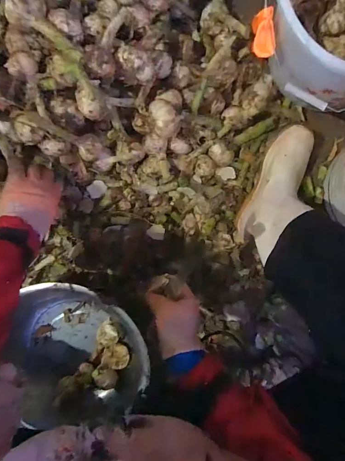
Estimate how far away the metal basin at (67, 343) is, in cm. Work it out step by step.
Endpoints: (2, 356), (148, 356)
Physical span ≈ 28.6 cm
Apparent span = 148 - 2 = 146 px
Focal length ≈ 310 px
Depth = focal length · physical span / apparent span = 310 · 28.6 / 146 = 60.7 cm
